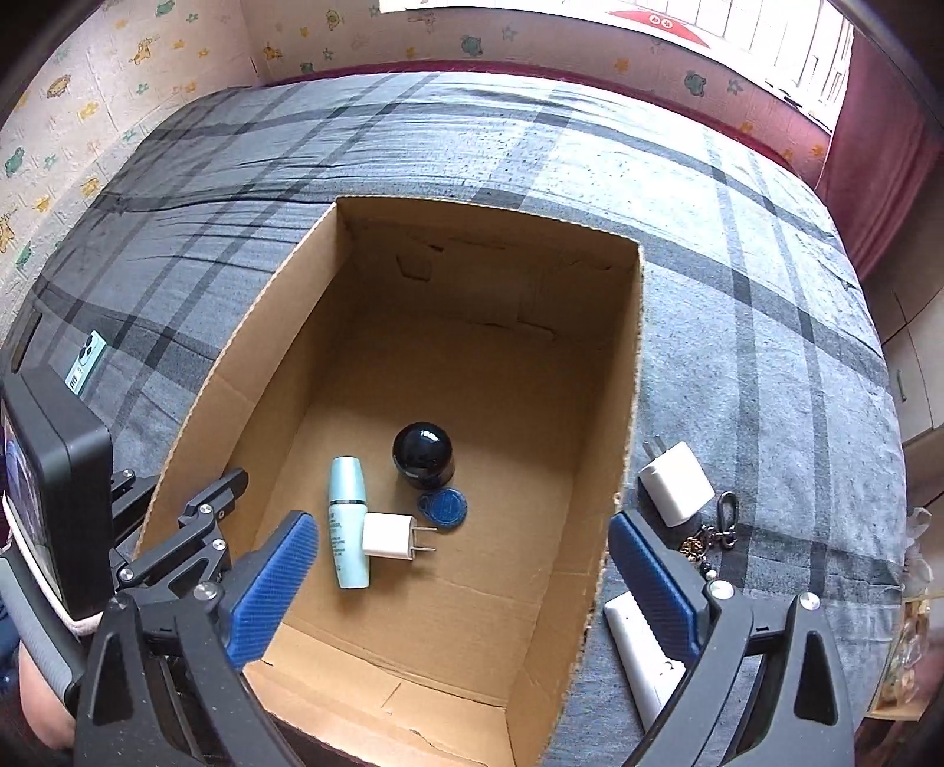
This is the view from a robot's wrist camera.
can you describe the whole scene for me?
an open cardboard box sits on a bed with a plaid cover, with a few small items inside it and some more lying beside it. a gripper with two padded fingers reaches in from the bottom of the view. behind the bed there's patterned wallpaper and a bright window.
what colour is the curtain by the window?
dark pink or maroon
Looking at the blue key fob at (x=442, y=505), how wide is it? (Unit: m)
The width across the blue key fob at (x=442, y=505) works out to 0.029 metres.
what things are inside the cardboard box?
a pale teal bottle, a white plug-in charger, a shiny black round object and a small blue disc-shaped tag.
